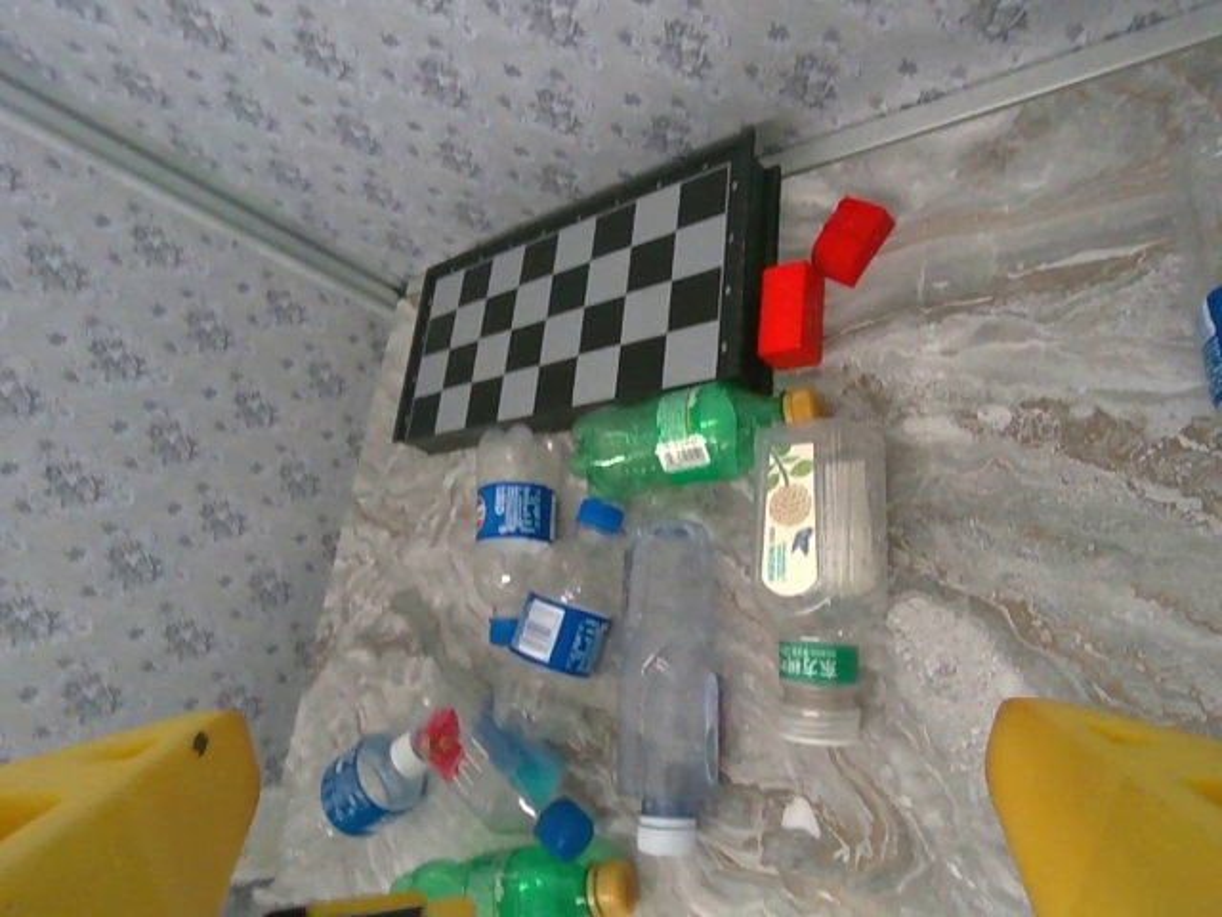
Prompt: In the camera's image, would moving the bottle at column 821, row 482 straight to the right head it toward the yellow cap at column 613, row 889?
Response: no

Prompt: Should someone behind the camera, looking the same way, grab the bottle at column 821, row 482 with their right or left hand if they want to reach across their body?
Response: left

